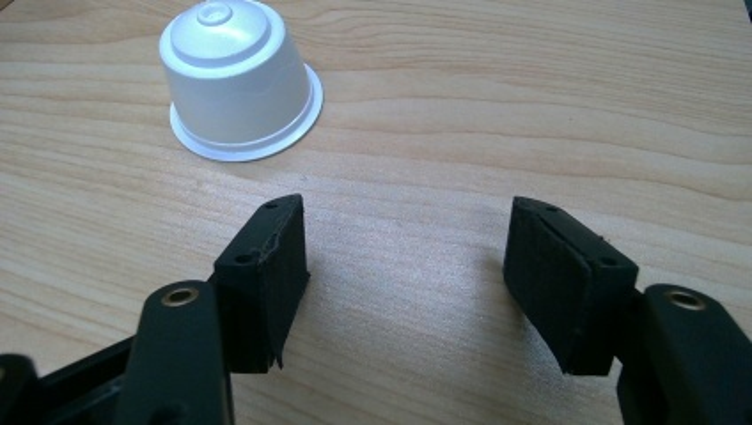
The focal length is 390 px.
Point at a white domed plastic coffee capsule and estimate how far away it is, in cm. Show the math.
Position in the image: (247, 92)
Endpoints: (171, 90), (309, 68)
Apparent span = sqrt((309 - 171)^2 + (90 - 68)^2) = 140 px
Real span: about 4.4 cm
Distance from the camera = focal length * real span / apparent span = 390 * 4.4 / 140 = 12.3 cm
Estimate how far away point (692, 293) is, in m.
0.061
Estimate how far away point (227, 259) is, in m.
0.065
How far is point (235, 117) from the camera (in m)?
0.116
